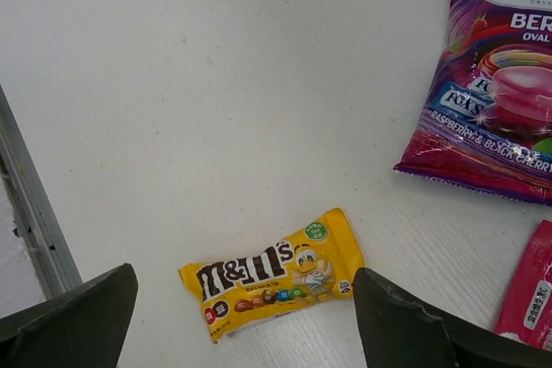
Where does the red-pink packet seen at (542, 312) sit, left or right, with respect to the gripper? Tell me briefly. Relative to my fingers, the red-pink packet seen at (542, 312) is on my right.
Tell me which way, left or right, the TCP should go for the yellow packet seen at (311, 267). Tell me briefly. From the hand's current position, the yellow packet seen at (311, 267) is to the right.
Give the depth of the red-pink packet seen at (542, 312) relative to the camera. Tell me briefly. The red-pink packet seen at (542, 312) is at a depth of 24.2 cm.
